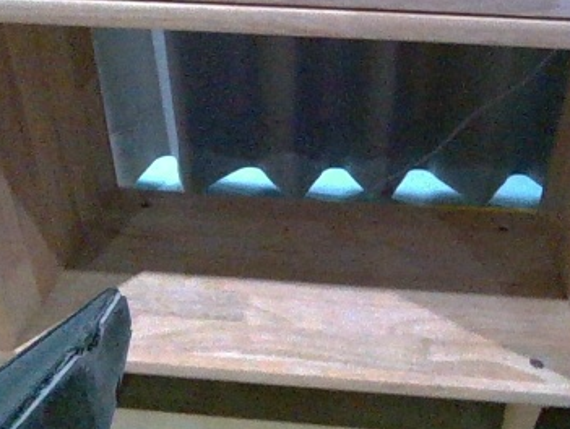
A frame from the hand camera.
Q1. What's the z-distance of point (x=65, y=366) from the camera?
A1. Somewhere near 8 cm.

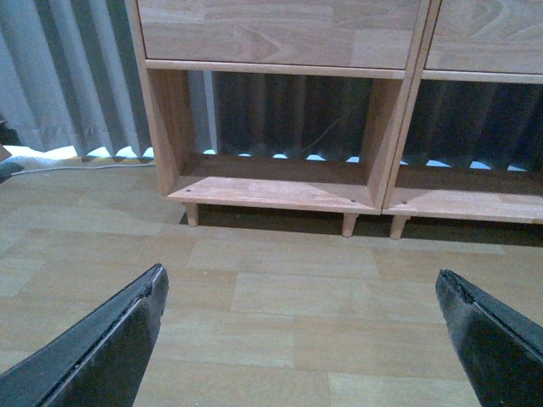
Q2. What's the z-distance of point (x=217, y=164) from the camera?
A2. Somewhere near 109 cm.

